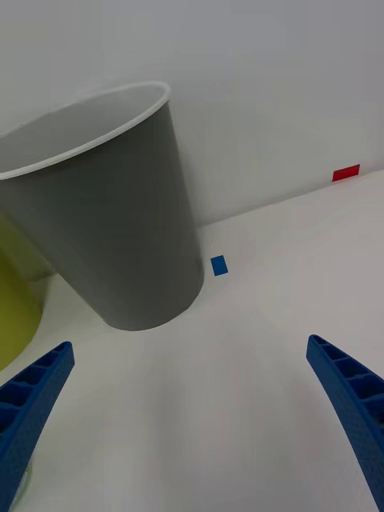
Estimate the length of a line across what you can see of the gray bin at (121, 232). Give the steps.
Actual size ≈ 27.9 cm
Opposite edges: (75, 101), (119, 328)
Size in the image = √((119 - 75)² + (328 - 101)²) = 231 px
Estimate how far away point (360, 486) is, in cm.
22.3
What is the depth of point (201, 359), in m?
0.332
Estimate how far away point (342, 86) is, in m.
0.422
